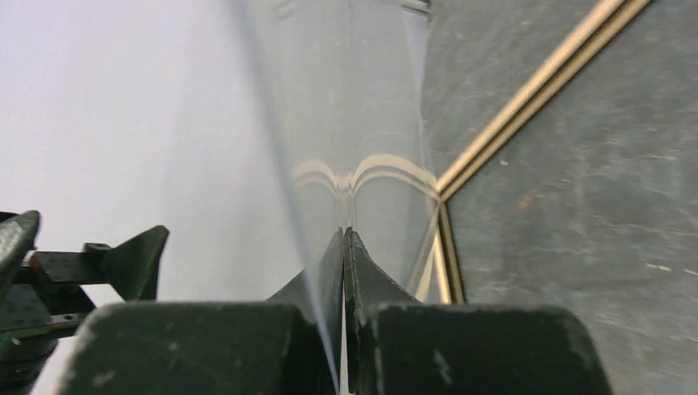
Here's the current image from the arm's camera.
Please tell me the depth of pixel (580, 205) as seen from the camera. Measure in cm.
around 29.0 cm

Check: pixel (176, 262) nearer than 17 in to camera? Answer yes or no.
no

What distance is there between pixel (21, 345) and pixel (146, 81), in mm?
around 441 mm

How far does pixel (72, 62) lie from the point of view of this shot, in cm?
around 55.1 cm

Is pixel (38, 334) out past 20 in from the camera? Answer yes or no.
no

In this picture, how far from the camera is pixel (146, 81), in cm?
around 57.8 cm

